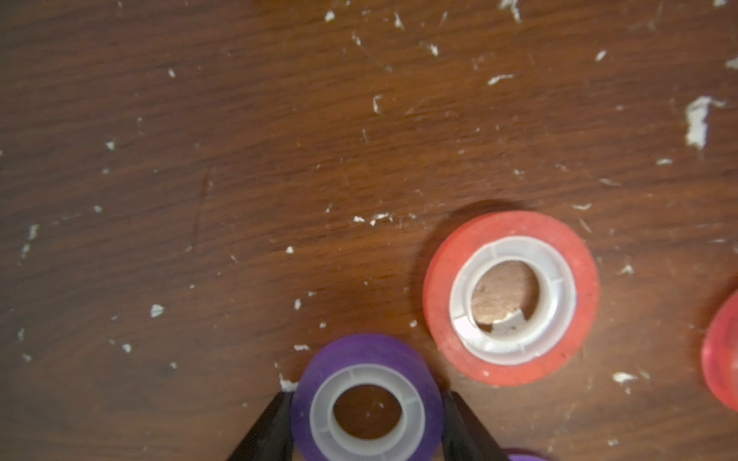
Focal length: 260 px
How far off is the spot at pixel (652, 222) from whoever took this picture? The camera is 0.086 m from the spot at pixel (652, 222).
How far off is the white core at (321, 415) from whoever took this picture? The camera is 0.080 m from the white core at (321, 415).
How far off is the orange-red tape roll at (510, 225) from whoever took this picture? The camera is 0.079 m from the orange-red tape roll at (510, 225).
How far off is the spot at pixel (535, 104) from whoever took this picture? The camera is 0.080 m from the spot at pixel (535, 104).
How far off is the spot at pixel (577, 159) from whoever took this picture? The camera is 0.083 m from the spot at pixel (577, 159).
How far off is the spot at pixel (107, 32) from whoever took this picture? The camera is 0.077 m from the spot at pixel (107, 32).
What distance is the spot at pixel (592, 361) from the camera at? It's about 0.093 m away.
